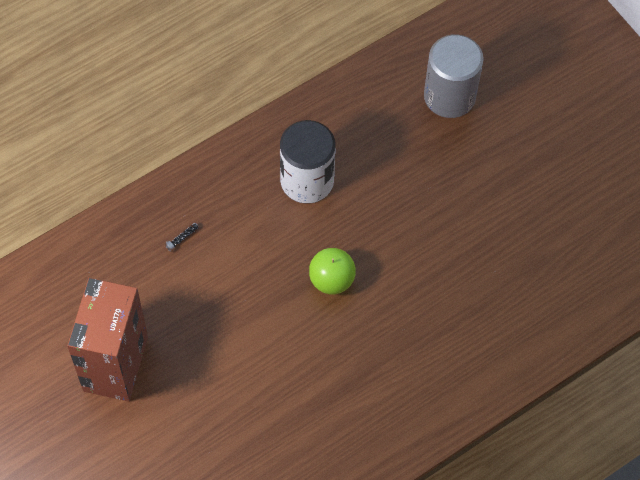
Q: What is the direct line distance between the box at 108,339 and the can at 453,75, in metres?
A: Approximately 0.60 m.
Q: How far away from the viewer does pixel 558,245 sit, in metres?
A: Approximately 2.25 m.
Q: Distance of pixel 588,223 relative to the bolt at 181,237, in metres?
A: Approximately 0.56 m.
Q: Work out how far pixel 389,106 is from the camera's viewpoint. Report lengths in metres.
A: Approximately 2.34 m.
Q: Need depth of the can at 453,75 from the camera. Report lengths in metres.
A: Approximately 2.23 m.
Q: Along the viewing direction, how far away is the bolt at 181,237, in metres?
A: Approximately 2.24 m.
